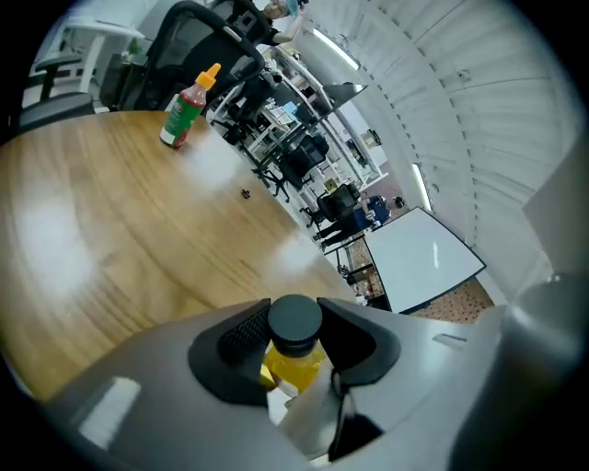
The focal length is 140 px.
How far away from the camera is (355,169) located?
2.865 metres

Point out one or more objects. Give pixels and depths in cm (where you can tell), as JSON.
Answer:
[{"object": "sauce bottle", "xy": [188, 107]}, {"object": "black cap", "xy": [295, 320], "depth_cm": 7.8}]

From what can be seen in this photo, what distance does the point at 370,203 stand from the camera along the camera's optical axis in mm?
2232

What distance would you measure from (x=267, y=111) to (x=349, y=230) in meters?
2.431

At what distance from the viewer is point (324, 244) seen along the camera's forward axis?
273.4 cm

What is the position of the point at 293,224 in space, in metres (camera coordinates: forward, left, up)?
(0.465, 0.004, 0.027)

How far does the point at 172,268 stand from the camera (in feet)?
0.459

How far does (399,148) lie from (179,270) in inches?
169.90

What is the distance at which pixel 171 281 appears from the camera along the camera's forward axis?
132 millimetres

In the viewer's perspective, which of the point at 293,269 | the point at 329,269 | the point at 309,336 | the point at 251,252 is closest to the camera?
the point at 309,336

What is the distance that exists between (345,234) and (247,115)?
2537mm

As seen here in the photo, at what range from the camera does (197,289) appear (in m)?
0.154

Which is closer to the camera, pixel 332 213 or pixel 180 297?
pixel 180 297

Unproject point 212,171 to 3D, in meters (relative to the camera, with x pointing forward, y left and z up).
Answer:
(0.277, 0.188, 0.139)

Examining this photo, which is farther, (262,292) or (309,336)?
(262,292)

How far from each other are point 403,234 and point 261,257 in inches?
71.80

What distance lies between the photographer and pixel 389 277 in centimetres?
120.7

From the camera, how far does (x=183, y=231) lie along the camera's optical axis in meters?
0.174
